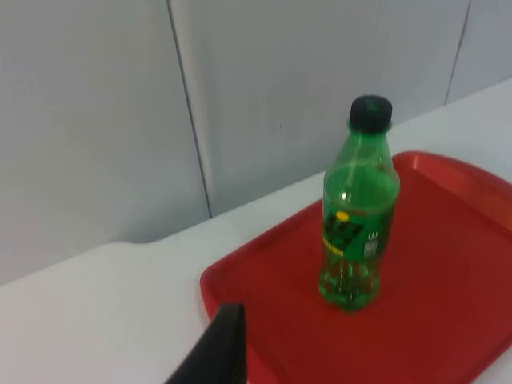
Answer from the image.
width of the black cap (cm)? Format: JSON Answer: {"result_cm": 2.9}
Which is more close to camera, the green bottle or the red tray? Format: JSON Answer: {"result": "green bottle"}
